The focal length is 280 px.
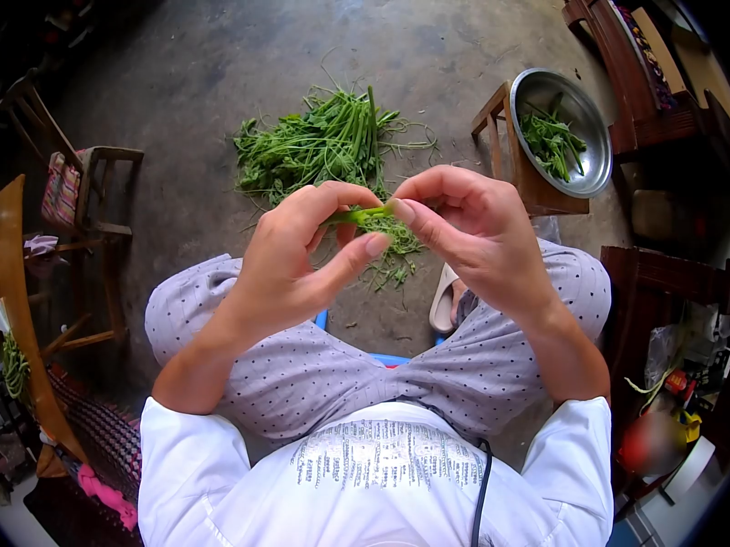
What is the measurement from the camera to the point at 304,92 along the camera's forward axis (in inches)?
27.33

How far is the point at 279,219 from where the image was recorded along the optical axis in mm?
169

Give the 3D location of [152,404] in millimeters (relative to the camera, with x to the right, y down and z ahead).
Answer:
(-230, 145, 218)

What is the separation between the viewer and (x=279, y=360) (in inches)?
15.00

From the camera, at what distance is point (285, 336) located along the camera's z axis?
40.2 centimetres

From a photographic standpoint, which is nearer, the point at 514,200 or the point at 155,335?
the point at 514,200

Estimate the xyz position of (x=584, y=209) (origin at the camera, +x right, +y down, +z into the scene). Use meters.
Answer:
(0.479, -0.137, 0.461)

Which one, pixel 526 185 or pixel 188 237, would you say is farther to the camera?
pixel 188 237

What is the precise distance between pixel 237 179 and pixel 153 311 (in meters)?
0.59

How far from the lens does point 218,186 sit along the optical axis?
76.5 centimetres

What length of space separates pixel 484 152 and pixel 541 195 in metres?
0.33

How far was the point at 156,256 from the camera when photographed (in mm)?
790

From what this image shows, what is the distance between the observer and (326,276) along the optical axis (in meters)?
0.18

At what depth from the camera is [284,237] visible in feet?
0.54

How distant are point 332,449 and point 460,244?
0.23m

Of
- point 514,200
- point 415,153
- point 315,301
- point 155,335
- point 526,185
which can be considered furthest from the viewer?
point 415,153

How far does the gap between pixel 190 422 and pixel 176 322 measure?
120 mm

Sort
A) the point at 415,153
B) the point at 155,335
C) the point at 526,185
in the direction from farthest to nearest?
the point at 415,153, the point at 526,185, the point at 155,335

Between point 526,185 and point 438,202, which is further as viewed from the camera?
point 526,185

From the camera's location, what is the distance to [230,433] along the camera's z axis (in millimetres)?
247

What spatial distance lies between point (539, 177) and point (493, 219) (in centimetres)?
42.9

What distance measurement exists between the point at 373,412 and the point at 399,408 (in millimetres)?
39

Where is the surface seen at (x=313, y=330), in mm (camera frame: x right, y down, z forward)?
(-88, 99, 475)
